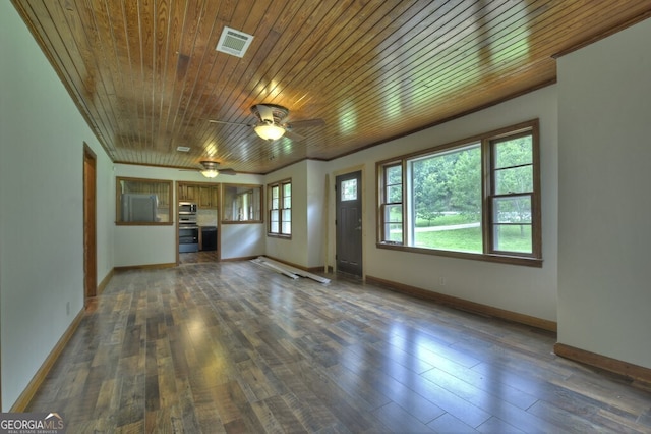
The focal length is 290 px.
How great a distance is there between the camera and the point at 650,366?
82.0 inches

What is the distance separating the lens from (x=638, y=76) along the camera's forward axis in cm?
214

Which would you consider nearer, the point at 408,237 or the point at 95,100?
the point at 95,100

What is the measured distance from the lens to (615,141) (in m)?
2.24

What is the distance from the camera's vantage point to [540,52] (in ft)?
8.17

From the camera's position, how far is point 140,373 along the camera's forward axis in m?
2.29

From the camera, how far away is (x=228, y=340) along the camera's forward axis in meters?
2.89

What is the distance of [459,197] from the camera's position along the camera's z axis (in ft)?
13.1

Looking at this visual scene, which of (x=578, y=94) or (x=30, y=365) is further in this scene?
(x=578, y=94)

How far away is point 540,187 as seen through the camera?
10.1ft

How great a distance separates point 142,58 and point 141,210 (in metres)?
5.56

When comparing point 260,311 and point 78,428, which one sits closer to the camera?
point 78,428

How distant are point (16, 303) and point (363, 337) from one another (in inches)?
106

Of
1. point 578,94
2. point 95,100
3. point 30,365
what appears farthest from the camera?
point 95,100

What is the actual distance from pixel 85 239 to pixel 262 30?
3.91m

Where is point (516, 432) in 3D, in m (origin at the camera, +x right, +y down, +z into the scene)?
(1.08, 1.22, 1.64)

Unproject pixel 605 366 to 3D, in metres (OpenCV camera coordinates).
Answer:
(2.20, 1.17, 2.27)

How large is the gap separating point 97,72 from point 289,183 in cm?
495

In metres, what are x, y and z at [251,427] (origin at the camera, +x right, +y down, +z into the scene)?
(-0.43, 1.23, 1.69)

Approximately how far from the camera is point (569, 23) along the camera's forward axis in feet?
6.96

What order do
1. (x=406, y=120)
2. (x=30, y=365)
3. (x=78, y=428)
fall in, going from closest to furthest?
(x=78, y=428) → (x=30, y=365) → (x=406, y=120)

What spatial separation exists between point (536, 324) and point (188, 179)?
770cm

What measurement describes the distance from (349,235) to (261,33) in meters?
4.36
